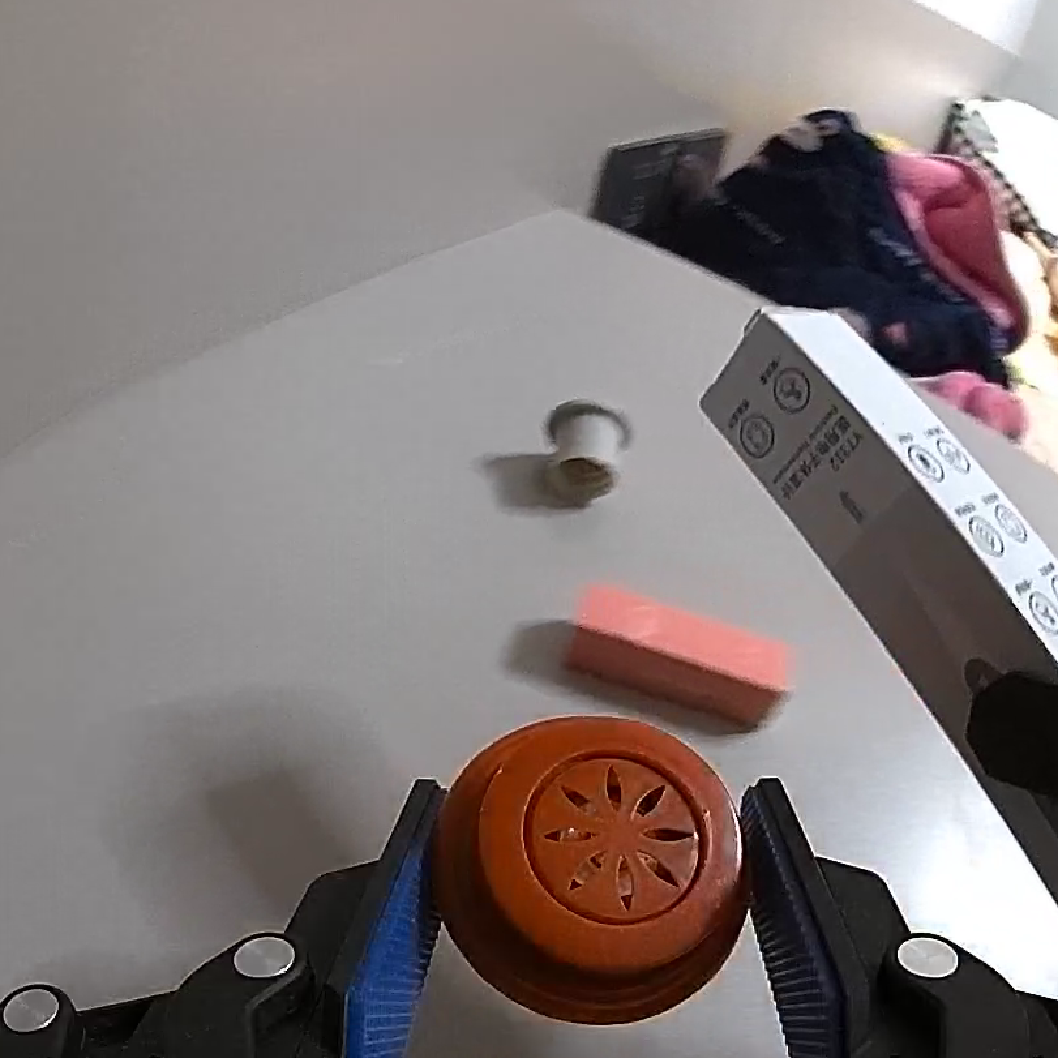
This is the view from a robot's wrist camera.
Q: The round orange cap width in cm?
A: 3.9
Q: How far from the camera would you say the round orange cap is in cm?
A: 9.5
